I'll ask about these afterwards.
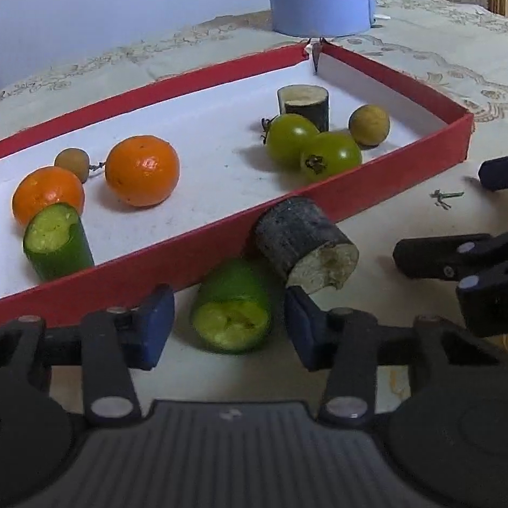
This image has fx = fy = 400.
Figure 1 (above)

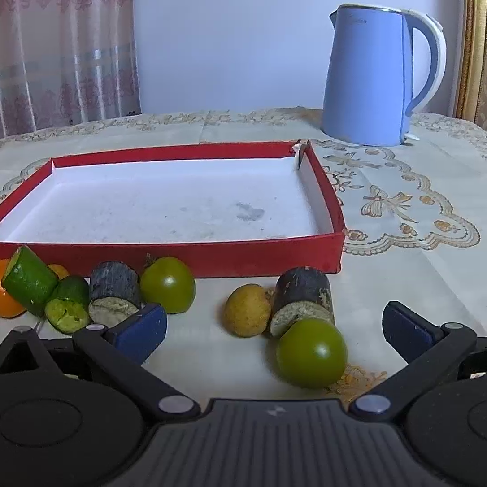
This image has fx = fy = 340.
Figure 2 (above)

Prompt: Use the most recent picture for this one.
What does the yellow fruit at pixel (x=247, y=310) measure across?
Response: 2.7 cm

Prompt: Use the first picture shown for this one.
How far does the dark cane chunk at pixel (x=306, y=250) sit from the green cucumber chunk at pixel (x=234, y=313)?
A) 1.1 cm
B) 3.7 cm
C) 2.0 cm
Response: B)

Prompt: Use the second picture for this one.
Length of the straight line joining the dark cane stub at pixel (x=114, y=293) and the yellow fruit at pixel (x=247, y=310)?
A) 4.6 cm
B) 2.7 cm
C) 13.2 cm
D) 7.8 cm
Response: D)

